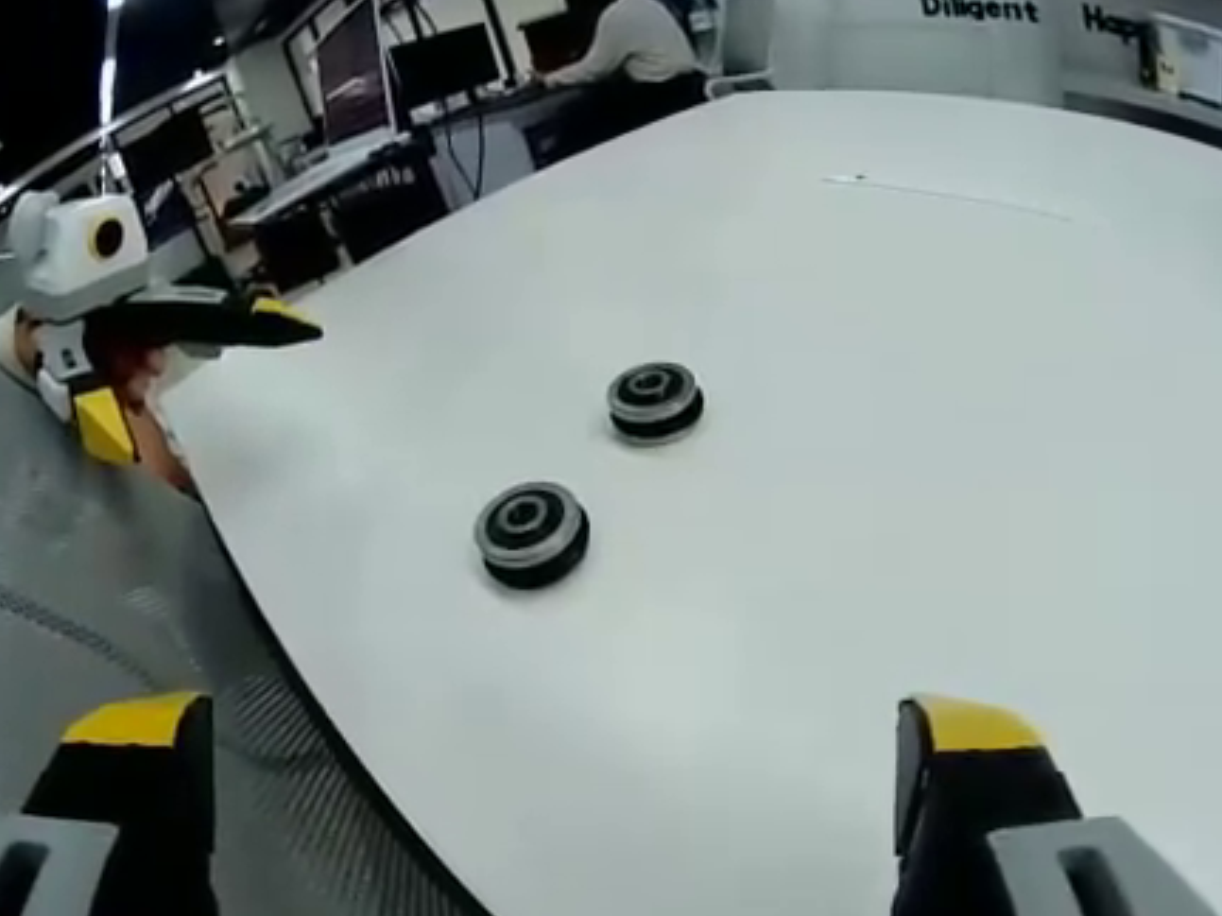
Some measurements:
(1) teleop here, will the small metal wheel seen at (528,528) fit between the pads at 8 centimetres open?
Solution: Yes
